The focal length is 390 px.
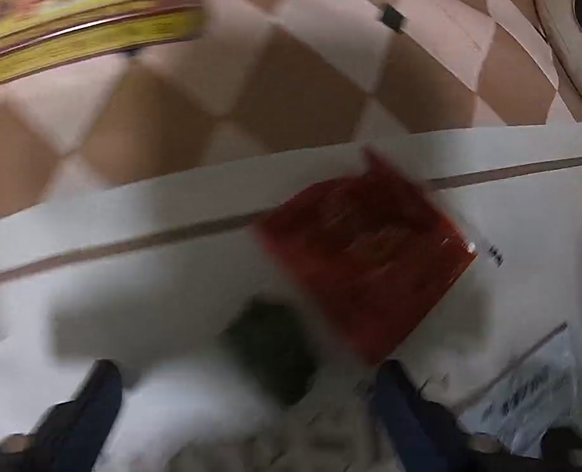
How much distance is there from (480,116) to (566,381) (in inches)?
5.92

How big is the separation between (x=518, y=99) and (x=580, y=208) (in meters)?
0.07

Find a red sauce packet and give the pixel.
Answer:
(363, 252)

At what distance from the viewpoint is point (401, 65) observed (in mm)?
176

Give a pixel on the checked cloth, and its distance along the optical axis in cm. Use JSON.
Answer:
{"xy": [179, 106], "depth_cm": 15.3}

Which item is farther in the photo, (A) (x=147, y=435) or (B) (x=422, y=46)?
(B) (x=422, y=46)

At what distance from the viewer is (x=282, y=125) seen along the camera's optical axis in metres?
0.16

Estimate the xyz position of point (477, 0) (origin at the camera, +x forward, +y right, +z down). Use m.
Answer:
(0.201, 0.127, -0.156)

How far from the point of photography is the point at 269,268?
0.15m

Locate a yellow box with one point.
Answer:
(59,12)

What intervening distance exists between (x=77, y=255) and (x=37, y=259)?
1.8cm

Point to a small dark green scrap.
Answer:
(276, 347)

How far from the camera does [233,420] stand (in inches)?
5.28

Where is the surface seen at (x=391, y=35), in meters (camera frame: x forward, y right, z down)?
(0.180, 0.055, -0.105)

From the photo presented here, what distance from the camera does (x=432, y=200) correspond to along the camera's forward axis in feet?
0.54

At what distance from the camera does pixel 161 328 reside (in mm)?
136

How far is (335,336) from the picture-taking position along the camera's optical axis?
5.80 inches

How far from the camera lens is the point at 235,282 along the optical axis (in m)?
0.14

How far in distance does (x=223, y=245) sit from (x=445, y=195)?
100 millimetres

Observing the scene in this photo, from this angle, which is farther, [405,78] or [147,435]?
[405,78]
